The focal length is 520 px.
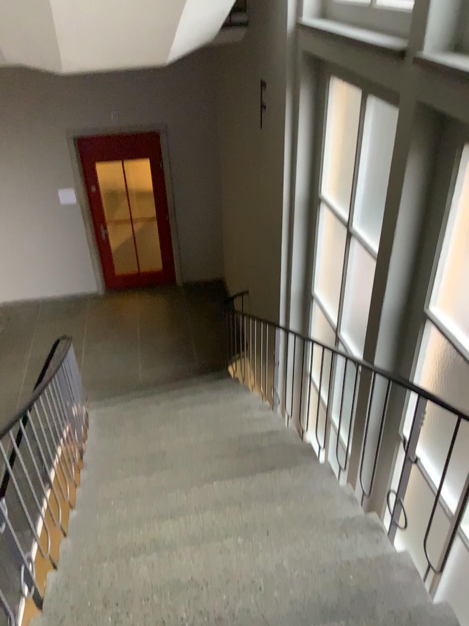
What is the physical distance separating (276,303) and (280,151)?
1393 mm

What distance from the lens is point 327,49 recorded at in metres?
3.31

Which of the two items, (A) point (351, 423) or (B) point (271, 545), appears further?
(A) point (351, 423)

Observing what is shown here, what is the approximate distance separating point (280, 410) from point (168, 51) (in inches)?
113

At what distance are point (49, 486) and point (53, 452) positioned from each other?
232 millimetres

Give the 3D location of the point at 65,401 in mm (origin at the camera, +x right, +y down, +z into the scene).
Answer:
(-1111, 628, 3441)

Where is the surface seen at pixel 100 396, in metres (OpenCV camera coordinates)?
(-1.25, 0.84, 4.87)

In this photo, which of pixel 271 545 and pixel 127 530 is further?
pixel 127 530

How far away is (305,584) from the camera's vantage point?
2.11 m

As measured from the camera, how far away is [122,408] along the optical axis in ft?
15.3

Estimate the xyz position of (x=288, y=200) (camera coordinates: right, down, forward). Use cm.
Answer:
(46, -89, 436)

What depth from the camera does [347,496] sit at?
289 centimetres

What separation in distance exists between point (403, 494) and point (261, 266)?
2.84 meters

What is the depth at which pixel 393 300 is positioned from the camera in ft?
8.84

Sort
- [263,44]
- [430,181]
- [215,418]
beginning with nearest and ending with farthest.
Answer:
[430,181] < [263,44] < [215,418]

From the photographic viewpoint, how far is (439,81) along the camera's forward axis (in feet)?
6.30

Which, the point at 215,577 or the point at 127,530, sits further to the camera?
the point at 127,530

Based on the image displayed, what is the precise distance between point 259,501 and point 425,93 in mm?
2201

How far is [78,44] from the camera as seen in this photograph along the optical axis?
11.0 feet

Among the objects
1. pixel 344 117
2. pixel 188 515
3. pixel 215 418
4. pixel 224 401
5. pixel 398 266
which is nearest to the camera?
pixel 398 266

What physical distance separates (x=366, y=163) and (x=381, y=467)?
1.73 m

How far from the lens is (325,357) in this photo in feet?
10.7

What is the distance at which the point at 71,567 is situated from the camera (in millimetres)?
2467
